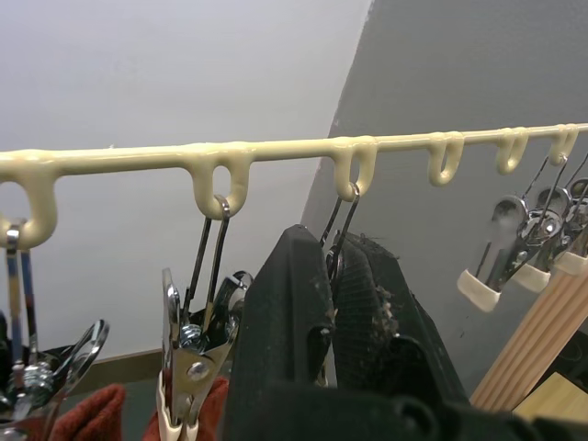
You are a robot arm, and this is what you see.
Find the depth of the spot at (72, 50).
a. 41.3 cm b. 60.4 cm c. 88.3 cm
b. 60.4 cm
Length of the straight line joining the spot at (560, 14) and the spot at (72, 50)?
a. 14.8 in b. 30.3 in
b. 30.3 in
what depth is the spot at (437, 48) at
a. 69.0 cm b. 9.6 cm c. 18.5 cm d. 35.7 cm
a. 69.0 cm
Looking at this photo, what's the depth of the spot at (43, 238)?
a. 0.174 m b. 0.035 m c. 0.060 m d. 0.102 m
d. 0.102 m
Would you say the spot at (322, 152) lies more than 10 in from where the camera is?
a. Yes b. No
b. No
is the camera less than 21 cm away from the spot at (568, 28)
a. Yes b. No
b. No
